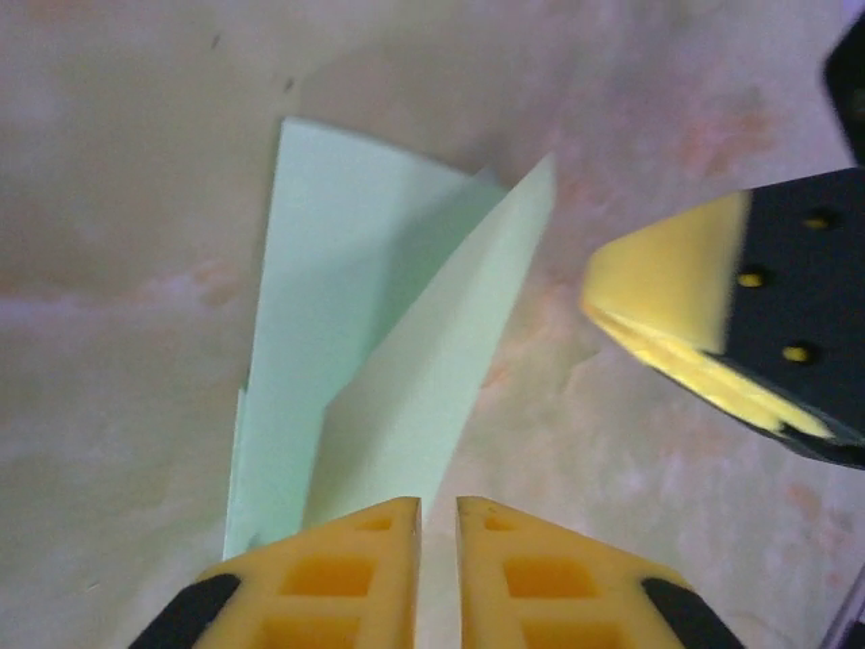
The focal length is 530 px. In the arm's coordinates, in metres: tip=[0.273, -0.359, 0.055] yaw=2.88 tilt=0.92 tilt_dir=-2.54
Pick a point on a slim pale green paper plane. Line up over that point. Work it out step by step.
Slim pale green paper plane: pixel (398, 256)
Where the gripper would land: (363, 474)
Gap right in the image ~ 0.015 m
Gap up in the image ~ 0.054 m
Image right, in the arm's axes = (cos(yaw), sin(yaw)) = (cos(2.88), sin(2.88)) = (-0.966, 0.259)
Image up, in the arm's axes = (-sin(yaw), cos(yaw)) = (-0.259, -0.966)
Move = gap right * image right + gap up * image up = 0.015 * (-0.966, 0.259) + 0.054 * (-0.259, -0.966) = (-0.028, -0.048) m
New position = tip + move = (0.273, -0.359) + (-0.028, -0.048) = (0.245, -0.407) m
Length of the move = sqrt((-0.028)**2 + (-0.048)**2) = 0.056 m
Lined up before moving (within 0.02 m)? 0.056 >= 0.02, so no
